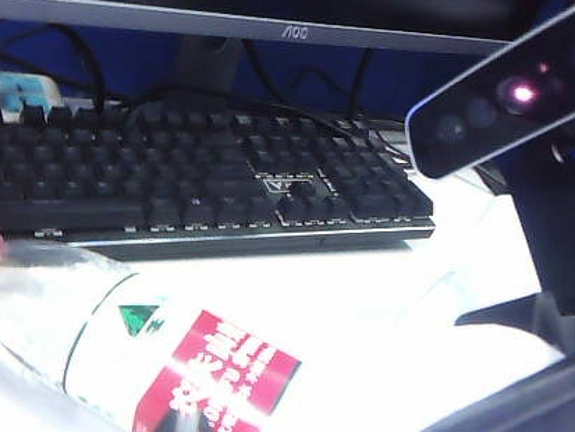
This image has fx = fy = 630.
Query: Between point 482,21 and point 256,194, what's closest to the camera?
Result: Point 256,194.
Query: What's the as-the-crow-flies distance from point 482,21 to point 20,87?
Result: Approximately 418 mm.
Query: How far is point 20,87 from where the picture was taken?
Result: Approximately 501 mm.
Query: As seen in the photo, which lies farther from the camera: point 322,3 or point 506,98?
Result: Point 322,3.
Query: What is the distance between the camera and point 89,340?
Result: Approximately 281 mm.
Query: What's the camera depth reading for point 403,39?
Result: Approximately 547 mm.
